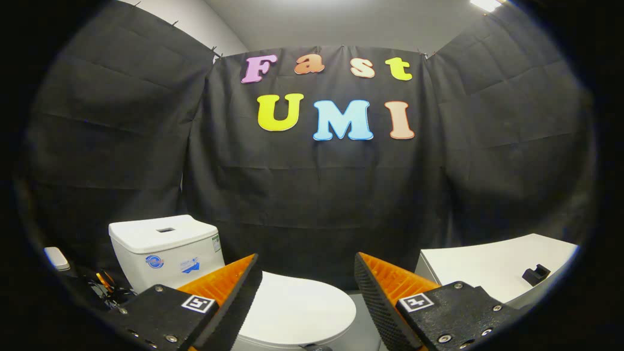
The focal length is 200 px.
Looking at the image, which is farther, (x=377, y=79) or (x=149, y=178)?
(x=377, y=79)

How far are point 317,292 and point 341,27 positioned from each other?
3173 millimetres

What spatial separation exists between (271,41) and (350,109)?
8.397ft

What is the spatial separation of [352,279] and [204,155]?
1.357m

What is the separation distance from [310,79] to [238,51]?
2223 millimetres

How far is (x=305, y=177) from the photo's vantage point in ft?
3.815

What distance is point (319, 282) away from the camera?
1.737 feet

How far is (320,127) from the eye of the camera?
3.979ft

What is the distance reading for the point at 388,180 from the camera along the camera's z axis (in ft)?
3.675

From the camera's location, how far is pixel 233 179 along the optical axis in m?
1.196

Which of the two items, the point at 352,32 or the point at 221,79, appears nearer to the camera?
the point at 221,79

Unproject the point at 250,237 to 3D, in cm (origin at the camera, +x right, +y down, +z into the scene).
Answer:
(-37.8, 44.2, 112.5)

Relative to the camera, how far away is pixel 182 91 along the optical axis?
115.3cm

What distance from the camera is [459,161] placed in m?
0.920

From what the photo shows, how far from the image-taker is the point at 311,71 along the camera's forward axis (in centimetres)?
132.7

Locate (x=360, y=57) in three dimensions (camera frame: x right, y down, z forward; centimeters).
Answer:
(39.2, -109.9, 130.4)

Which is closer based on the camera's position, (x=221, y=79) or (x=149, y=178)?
(x=149, y=178)

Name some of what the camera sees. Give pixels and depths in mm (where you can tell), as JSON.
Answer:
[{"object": "white bench", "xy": [499, 265]}, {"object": "closed toilet lid", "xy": [301, 310], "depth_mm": 389}, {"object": "tank", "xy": [166, 250], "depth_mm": 373}]
